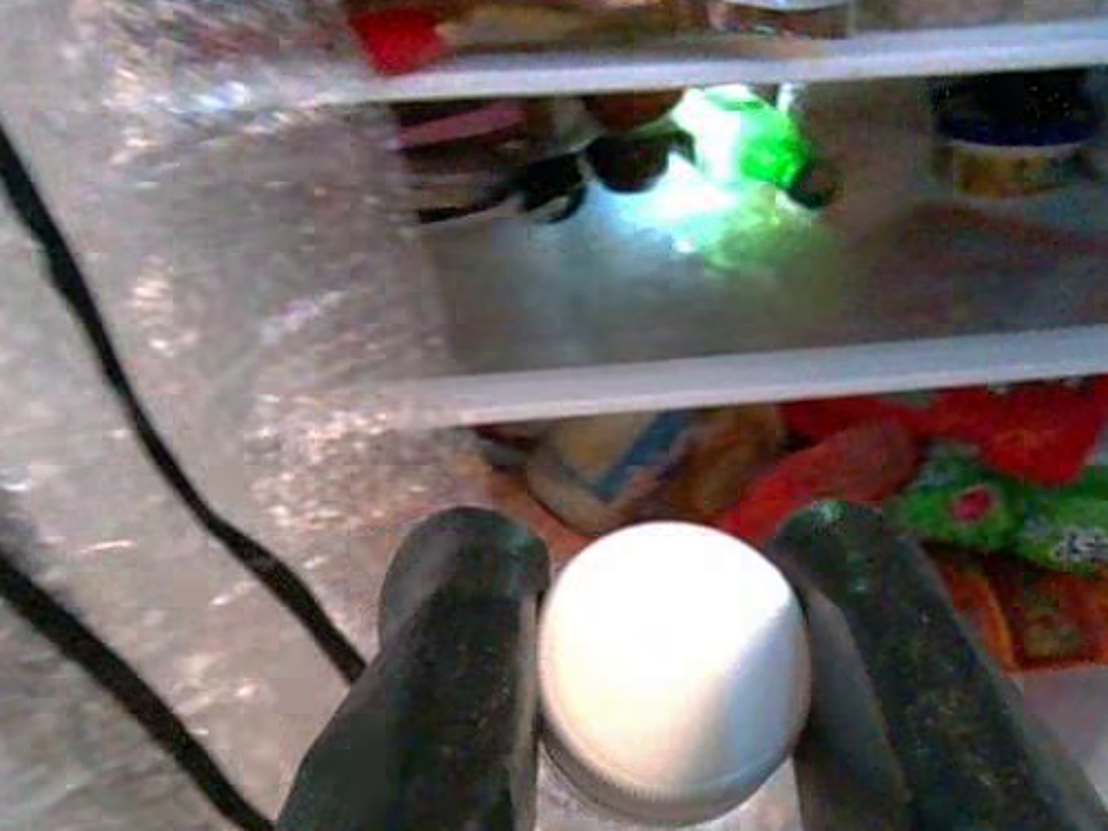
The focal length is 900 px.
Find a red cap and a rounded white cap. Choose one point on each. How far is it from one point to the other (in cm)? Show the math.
Red cap: pixel (404, 40), depth ≈ 30.4 cm
Rounded white cap: pixel (674, 654), depth ≈ 8.0 cm
Difference in the image plane ≈ 18.4 cm
Depth difference = 30.4 − 8.0 = 22.4 cm
Straight-line distance = √(difference in the image plane² + depth difference²) = √(18.4² + 22.4²) = 29.0 cm
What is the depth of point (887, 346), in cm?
44.7
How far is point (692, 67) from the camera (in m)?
0.32
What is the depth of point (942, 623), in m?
0.07
